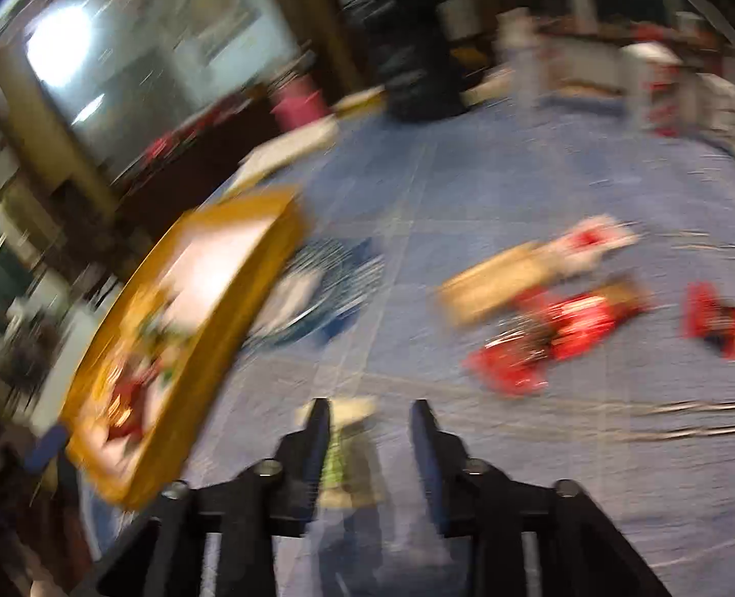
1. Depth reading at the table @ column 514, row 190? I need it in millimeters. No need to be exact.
roughly 257mm
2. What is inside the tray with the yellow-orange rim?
Some small, colourful wrapped items are in the tray.
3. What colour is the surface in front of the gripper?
Blue
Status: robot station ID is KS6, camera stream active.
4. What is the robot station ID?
KS6
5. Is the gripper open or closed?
Open
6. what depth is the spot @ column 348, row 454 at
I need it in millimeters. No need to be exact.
roughly 155mm
